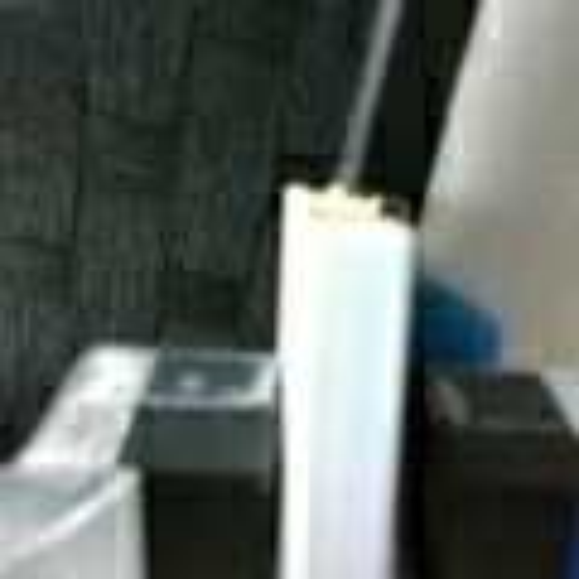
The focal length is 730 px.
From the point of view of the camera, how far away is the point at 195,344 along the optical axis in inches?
12.85

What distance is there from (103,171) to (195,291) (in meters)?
0.061

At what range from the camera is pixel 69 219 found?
0.980ft

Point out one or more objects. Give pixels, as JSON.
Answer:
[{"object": "white upright block", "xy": [344, 364]}]

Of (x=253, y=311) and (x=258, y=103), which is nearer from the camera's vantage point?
(x=258, y=103)

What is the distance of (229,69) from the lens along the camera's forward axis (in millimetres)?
262

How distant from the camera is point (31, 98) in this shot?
27.6 centimetres

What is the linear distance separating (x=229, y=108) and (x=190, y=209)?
44 mm

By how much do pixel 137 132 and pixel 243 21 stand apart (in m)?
0.059

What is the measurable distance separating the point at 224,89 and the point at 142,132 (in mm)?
37

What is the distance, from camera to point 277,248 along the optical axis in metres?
0.296

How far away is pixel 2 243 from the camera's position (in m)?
0.307

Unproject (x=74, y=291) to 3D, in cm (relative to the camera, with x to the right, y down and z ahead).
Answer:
(-10.2, -0.9, 31.6)

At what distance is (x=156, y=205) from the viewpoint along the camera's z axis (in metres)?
0.292

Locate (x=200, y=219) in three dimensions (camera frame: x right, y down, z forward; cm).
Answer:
(-4.5, -3.7, 29.3)

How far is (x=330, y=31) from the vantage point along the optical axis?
25.1 cm

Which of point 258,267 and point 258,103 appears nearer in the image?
point 258,103
